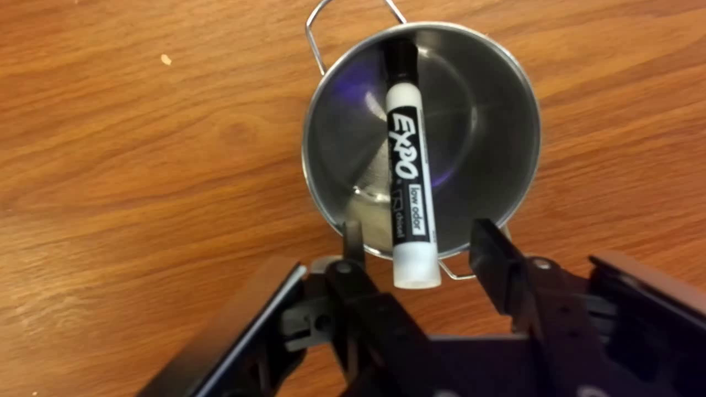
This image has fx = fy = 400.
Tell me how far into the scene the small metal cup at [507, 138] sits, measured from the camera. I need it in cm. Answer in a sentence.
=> The range from the camera to the small metal cup at [507, 138] is 17.9cm.
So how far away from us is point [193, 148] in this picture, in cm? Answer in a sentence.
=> Along the camera's viewing axis, point [193, 148] is 22.1cm out.
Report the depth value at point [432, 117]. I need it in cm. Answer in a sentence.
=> The distance from the camera to point [432, 117] is 21.6cm.
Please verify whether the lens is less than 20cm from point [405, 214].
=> Yes.
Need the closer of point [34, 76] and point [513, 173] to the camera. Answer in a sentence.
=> Looking at point [34, 76] and point [513, 173], what sits nearer the lens is point [513, 173].
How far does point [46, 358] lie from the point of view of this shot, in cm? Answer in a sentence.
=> Point [46, 358] sits 25.4cm from the camera.
